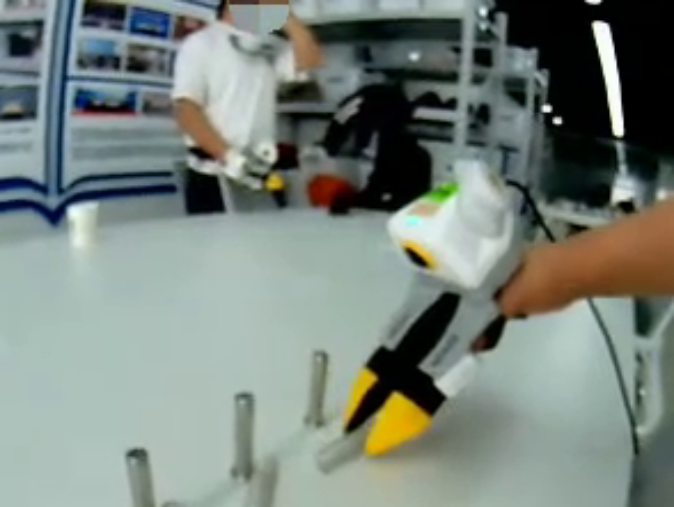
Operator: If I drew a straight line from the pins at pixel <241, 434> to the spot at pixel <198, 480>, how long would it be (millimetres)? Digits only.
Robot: 44
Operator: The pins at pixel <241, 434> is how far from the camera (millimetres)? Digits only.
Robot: 272
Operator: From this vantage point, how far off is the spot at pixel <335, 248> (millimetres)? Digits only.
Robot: 1067
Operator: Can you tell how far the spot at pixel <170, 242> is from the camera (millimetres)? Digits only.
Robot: 1006
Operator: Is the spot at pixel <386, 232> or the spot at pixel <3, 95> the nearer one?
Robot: spot at pixel <386, 232>
